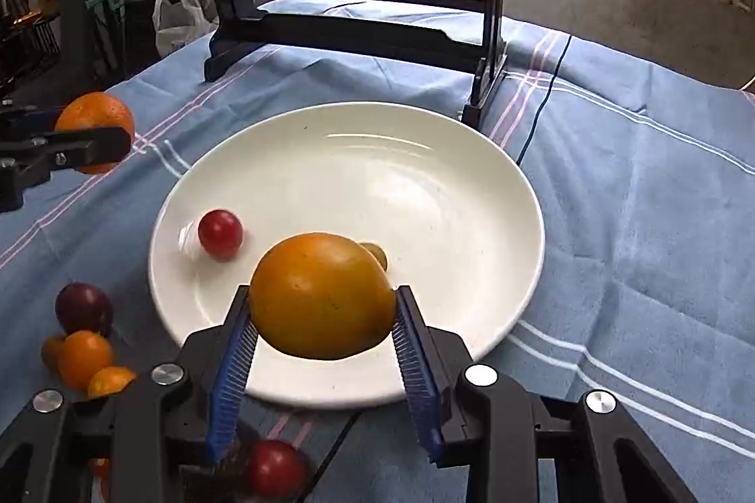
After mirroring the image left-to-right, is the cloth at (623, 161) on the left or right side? left
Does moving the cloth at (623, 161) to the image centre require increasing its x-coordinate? no
